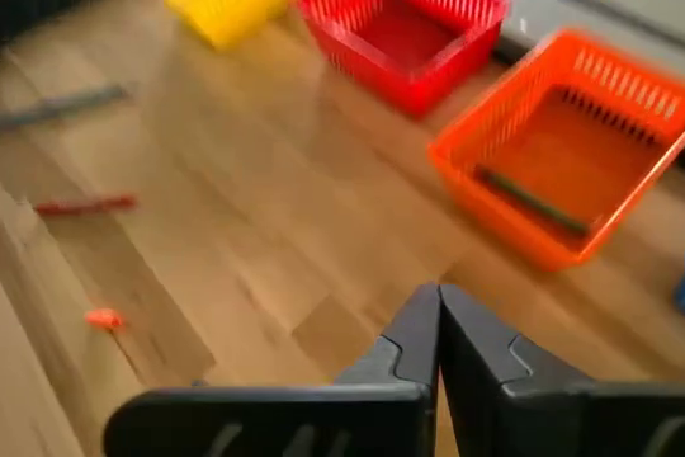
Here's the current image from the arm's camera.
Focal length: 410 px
**Question:** How much does the wrist need to advance for the fingertips to be even with the orange bin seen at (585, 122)?
**Answer:** approx. 23.0 centimetres

**Question:** remaining end effector advance to the small orange eraser?
**Answer:** approx. 13.8 centimetres

**Question:** The small orange eraser is the target. How far do I shift sideways and vertically to align?
**Answer:** 21.1 centimetres left, then 9.5 centimetres down

**Question:** Is the orange bin located at the right of the gripper, in this picture?
**Answer:** yes

**Question:** What is the up/down distance the TCP must travel in the tool frame to align with the orange bin?
**Answer:** 2.2 centimetres up

